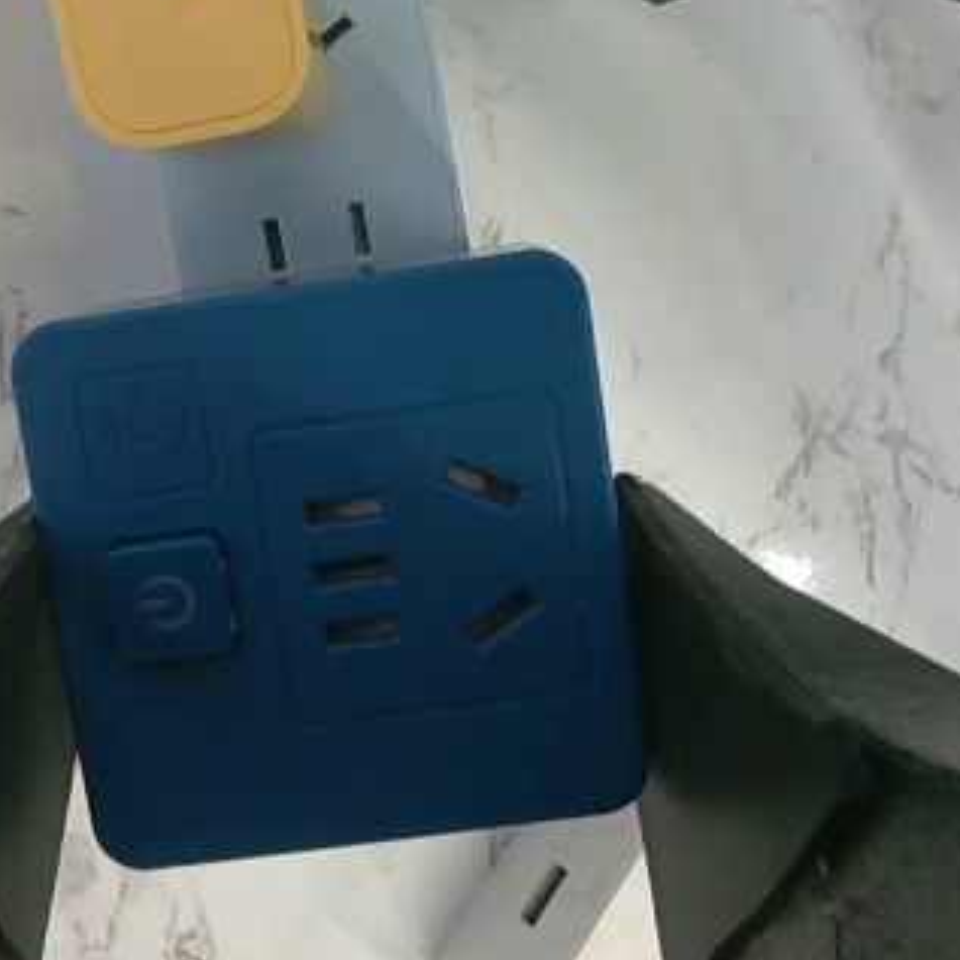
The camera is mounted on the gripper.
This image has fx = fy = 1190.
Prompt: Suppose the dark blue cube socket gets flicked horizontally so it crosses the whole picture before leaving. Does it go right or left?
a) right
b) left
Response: a) right

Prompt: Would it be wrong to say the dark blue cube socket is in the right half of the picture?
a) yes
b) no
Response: a) yes

